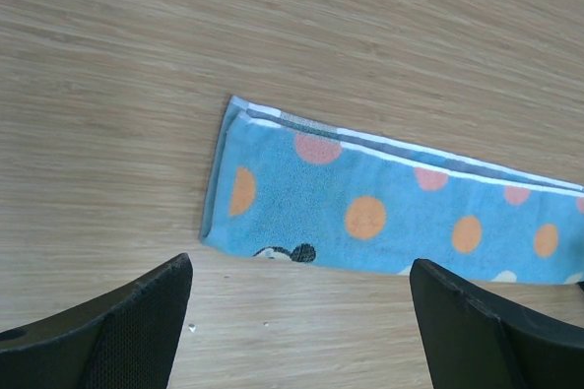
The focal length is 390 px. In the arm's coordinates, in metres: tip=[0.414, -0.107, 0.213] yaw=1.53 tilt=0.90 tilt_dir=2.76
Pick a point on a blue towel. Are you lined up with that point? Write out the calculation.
Blue towel: at (304, 190)
Where the gripper would land, going straight down: (220, 230)
Gap right in the image ≈ 0.078 m
Gap up in the image ≈ 0.033 m
Image right, in the arm's axes = (cos(yaw), sin(yaw)) = (cos(1.53), sin(1.53)) = (0.041, 0.999)
Image up, in the arm's axes = (-sin(yaw), cos(yaw)) = (-0.999, 0.041)
Move = gap right × image right + gap up × image up = 0.078 × (0.041, 0.999) + 0.033 × (-0.999, 0.041) = (-0.030, 0.079) m
Goal = tip + move = (0.414, -0.107) + (-0.030, 0.079) = (0.384, -0.028) m
Length of the move = √((-0.030)² + 0.079²) = 0.085 m
Lined up (within 0.02 m)? 0.085 ≥ 0.02, so no
